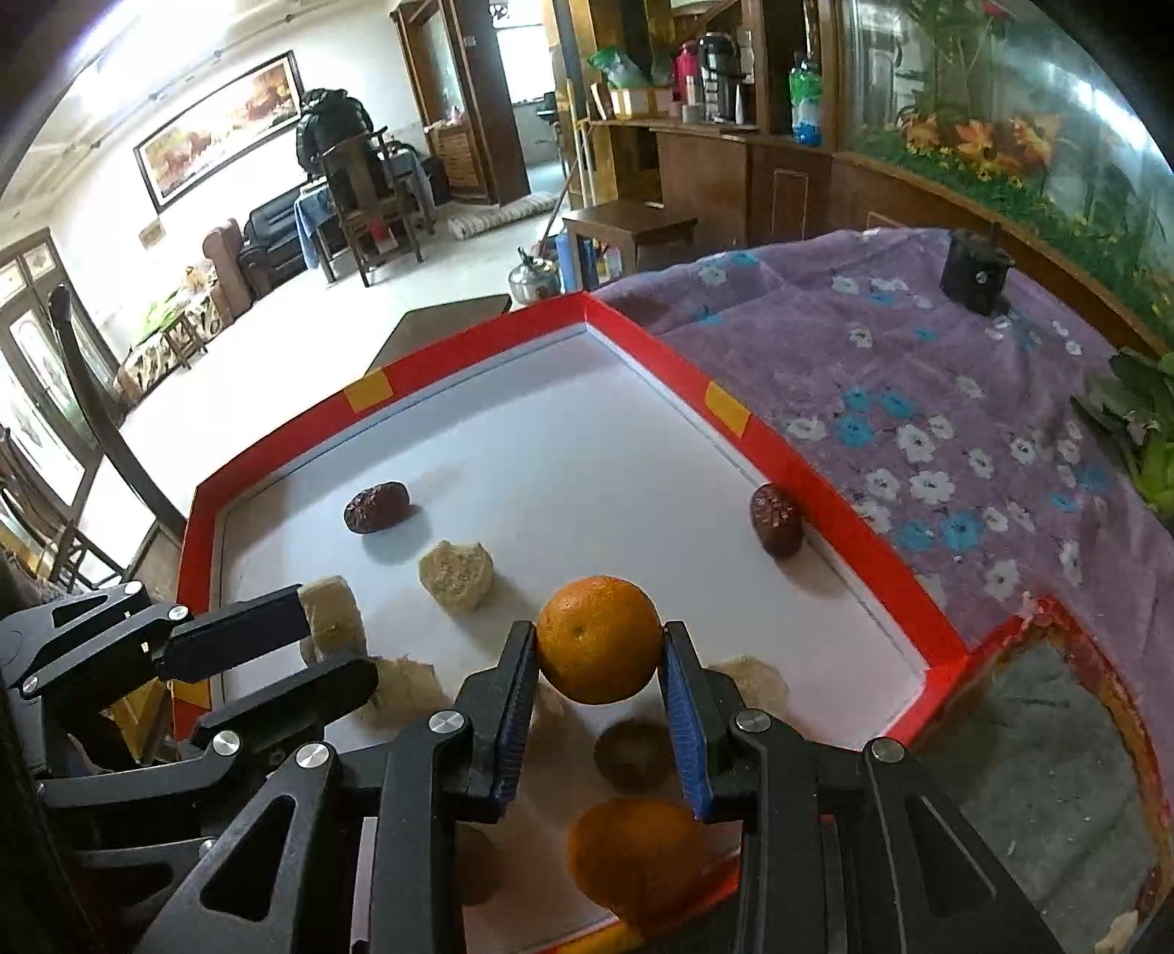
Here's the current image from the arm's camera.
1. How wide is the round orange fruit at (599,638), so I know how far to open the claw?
about 0.032 meters
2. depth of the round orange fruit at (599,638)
about 0.105 meters
